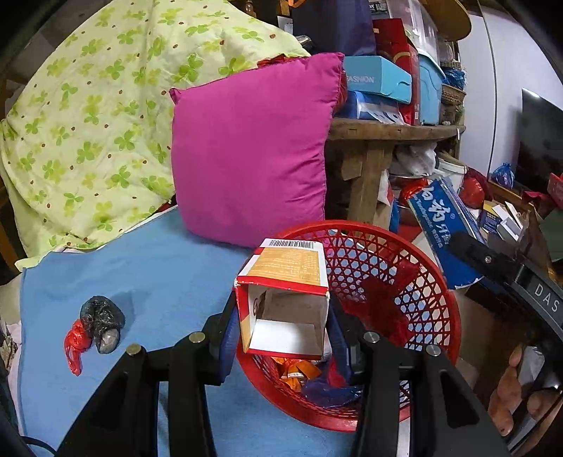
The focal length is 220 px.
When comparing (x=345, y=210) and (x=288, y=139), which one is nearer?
(x=288, y=139)

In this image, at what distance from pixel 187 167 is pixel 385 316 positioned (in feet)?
1.371

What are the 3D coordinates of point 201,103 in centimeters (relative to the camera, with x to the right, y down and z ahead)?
(-15.1, -26.0, 32.7)

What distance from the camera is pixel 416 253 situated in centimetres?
23.3

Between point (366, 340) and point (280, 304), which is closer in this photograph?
point (366, 340)

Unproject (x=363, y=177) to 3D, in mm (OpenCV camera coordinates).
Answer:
(219, -170, 530)

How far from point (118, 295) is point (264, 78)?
512mm

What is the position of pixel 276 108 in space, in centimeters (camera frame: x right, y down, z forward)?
(-0.7, -19.7, 27.6)

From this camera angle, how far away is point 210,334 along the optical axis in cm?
8.2

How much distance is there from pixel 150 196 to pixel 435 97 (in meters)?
1.368

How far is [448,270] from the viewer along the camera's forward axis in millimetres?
123

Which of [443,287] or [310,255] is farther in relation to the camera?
[443,287]

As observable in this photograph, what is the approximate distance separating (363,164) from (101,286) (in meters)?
0.743

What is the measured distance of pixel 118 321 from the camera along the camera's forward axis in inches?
11.26

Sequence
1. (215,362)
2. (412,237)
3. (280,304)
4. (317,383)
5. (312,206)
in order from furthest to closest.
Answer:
(412,237) → (312,206) → (317,383) → (280,304) → (215,362)

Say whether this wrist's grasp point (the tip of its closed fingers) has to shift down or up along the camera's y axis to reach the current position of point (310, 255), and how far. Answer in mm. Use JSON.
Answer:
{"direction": "up", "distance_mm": 27}

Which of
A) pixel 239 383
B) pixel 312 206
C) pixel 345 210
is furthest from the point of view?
pixel 345 210

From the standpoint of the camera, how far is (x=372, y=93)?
42.9 centimetres

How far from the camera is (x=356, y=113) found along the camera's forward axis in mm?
450

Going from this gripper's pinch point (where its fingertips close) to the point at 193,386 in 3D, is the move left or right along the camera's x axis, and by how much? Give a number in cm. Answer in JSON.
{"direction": "left", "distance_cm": 2.8}

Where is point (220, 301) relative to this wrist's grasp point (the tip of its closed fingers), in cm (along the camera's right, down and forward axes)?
(-10.5, 6.9, 22.3)

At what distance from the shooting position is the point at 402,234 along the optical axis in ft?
3.626

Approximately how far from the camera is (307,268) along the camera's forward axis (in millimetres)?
107

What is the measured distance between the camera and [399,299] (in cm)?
24.7

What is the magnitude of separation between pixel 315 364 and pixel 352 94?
0.572m

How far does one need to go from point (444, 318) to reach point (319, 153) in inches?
11.06

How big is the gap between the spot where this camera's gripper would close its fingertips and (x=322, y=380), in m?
0.121
